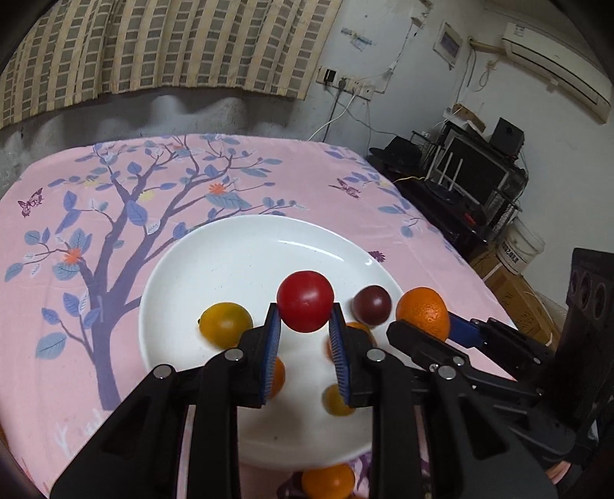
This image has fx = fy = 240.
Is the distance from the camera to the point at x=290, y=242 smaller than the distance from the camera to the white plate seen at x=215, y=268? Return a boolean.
False
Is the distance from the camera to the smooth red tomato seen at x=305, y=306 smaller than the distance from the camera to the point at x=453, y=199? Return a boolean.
True
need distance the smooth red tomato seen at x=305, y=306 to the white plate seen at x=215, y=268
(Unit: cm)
14.5 centimetres
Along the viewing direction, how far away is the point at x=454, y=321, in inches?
5.4 inches
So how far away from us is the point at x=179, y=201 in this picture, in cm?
28.6 centimetres
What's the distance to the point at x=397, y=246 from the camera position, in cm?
35.9 centimetres
